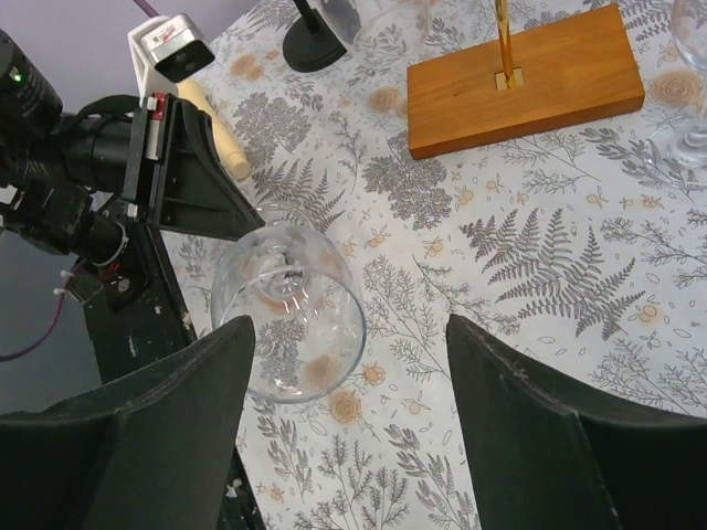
Depth to the point at [446, 233], please. Report lengths in centimetres. Reply in plain English.
Around 41.6 centimeters.
What's the distance from my viewpoint to the point at [170, 221]? Report lengths in centimetres. Reply in plain English.
Close to 33.5 centimeters.
Please compute the straight-line distance between the point at [220, 150] and the point at [660, 316]. Report lengths in centimetres. Reply in plain English.
Estimated: 50.4 centimeters.
If I drew a straight line from the point at [170, 221] to the point at [118, 211], how long would it be? Report lengths in centimetres. Reply in plain English.
Around 36.1 centimeters, point to point.
Which of the point at [359, 181] and the point at [660, 316] is at the front, depth-wise? Reply in plain English.
Looks like the point at [660, 316].
